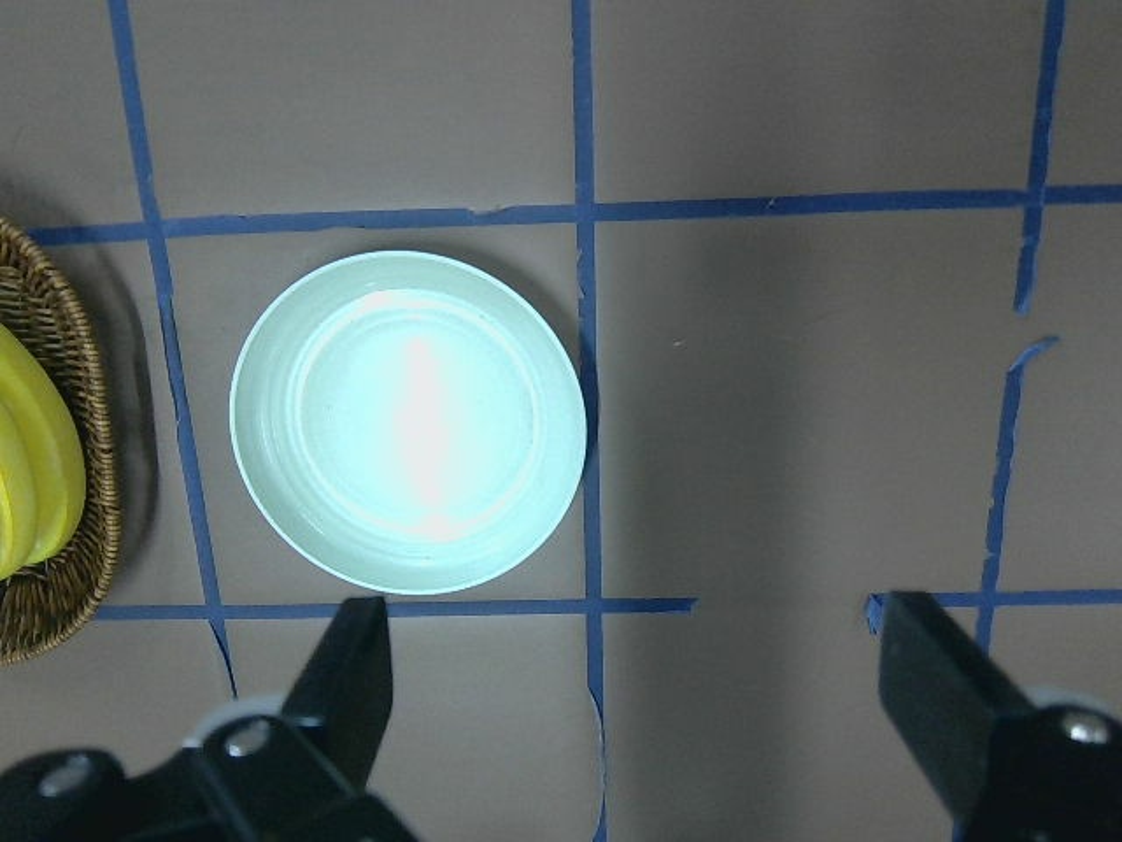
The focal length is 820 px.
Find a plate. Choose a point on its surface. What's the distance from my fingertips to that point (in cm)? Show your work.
Where the fingertips would meet: pixel (634, 617), depth ~ 15.9 cm
Plate: pixel (407, 407), depth ~ 47.2 cm
Forward = object depth - fingertip depth = 47.2 - 15.9 = 31.3 cm
Right of the fingertips ~ -10.8 cm
Down from the fingertips ~ -4.4 cm
Total distance = sqrt(forward**2 + right**2 + down**2) = sqrt(31.3**2 + (-10.8)**2 + (-4.4)**2) = 33.4 cm
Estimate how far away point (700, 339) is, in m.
0.460
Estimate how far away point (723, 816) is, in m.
0.548
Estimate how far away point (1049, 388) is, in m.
0.462
